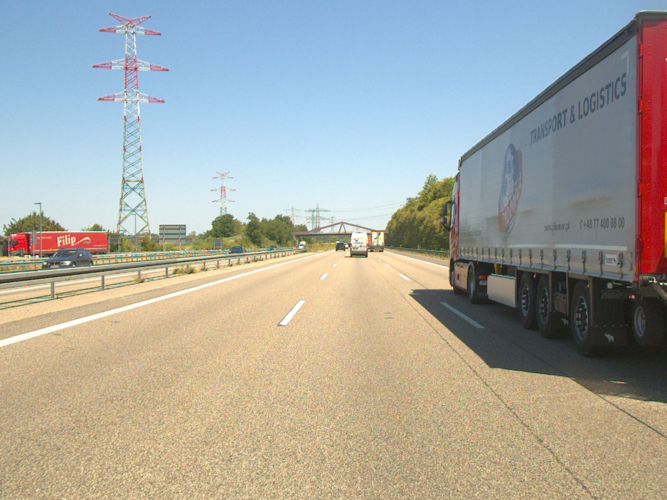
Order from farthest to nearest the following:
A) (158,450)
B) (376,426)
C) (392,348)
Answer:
1. (392,348)
2. (376,426)
3. (158,450)

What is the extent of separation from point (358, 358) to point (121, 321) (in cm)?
627

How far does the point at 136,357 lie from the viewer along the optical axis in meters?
9.97

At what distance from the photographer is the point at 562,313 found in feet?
37.6

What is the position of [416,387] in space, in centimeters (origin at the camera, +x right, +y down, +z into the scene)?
(90, 142, 795)

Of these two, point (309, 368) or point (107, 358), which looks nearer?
point (309, 368)

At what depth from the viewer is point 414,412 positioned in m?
6.74

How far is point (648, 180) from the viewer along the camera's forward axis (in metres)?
7.49

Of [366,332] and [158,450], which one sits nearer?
[158,450]

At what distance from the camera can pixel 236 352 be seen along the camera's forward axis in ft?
34.0

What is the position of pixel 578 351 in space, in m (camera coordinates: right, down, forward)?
(3.60, 1.42, 10.65)

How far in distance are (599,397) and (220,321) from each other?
28.2 ft

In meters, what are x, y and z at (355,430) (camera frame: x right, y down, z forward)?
(0.19, 1.43, 6.12)

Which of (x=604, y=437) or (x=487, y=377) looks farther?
(x=487, y=377)

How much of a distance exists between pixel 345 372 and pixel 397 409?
2.02 m

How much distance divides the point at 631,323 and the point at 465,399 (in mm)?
2668

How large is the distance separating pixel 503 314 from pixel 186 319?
271 inches

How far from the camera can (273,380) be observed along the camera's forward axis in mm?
8269

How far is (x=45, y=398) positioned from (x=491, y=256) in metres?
11.4

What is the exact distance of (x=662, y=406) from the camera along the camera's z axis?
7.01 meters

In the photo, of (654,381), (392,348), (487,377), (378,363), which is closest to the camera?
(654,381)

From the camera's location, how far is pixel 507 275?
16.7m

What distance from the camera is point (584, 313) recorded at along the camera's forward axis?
33.8 ft
